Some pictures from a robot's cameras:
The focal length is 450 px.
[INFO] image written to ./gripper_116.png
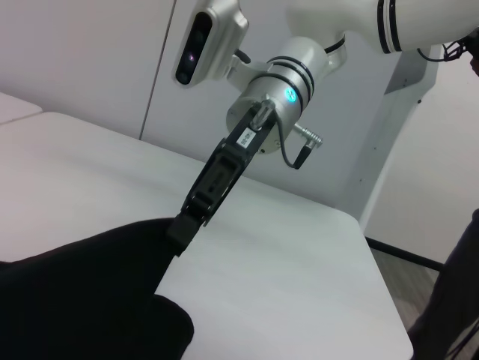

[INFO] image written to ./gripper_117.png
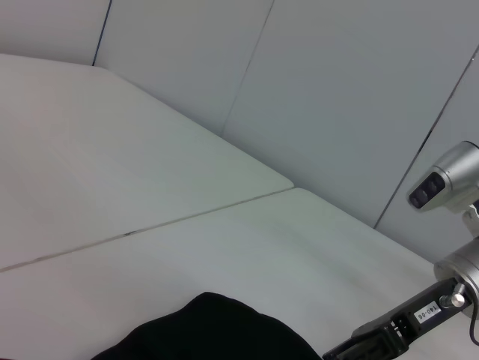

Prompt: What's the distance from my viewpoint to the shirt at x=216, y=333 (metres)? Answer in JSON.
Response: {"estimate_m": 0.412}

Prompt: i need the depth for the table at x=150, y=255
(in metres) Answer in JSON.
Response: {"estimate_m": 0.490}

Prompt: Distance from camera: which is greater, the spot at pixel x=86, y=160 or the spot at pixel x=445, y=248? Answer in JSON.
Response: {"estimate": "spot at pixel x=445, y=248"}

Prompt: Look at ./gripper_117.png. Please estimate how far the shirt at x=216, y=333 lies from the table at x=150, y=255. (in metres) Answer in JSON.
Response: {"estimate_m": 0.122}

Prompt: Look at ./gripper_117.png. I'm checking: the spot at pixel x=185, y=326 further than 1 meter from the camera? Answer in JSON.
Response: {"estimate": false}

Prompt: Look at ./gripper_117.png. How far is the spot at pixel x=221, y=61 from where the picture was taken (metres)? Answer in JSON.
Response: {"estimate_m": 0.991}

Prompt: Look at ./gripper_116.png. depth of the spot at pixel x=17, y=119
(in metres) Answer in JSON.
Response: {"estimate_m": 0.729}

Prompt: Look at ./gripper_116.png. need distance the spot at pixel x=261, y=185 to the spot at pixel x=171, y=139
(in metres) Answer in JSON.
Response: {"estimate_m": 0.190}

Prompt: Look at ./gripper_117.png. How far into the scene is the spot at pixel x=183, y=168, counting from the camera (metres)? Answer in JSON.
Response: {"estimate_m": 0.754}

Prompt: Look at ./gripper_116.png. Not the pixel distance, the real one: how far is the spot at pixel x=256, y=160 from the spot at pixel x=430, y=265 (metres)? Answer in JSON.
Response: {"estimate_m": 2.243}

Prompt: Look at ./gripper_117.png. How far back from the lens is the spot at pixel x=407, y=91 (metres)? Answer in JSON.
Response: {"estimate_m": 0.817}

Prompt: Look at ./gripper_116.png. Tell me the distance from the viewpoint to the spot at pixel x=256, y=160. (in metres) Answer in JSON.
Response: {"estimate_m": 0.850}

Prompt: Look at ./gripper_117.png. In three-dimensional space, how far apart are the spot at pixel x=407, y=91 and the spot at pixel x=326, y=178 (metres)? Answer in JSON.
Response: {"estimate_m": 0.218}

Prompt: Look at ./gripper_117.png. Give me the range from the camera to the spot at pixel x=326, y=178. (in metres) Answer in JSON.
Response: {"estimate_m": 0.910}

